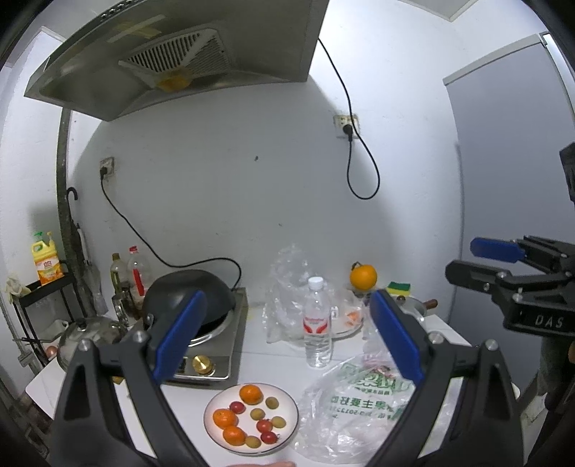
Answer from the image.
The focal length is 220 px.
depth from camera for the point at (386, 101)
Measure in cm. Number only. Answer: 70.3
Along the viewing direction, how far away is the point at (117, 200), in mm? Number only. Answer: 729
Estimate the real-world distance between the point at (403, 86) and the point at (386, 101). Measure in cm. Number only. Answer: 13.8
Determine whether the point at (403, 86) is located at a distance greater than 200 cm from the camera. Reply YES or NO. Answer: NO
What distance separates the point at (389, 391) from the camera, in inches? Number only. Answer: 13.2
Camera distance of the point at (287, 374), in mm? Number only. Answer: 443
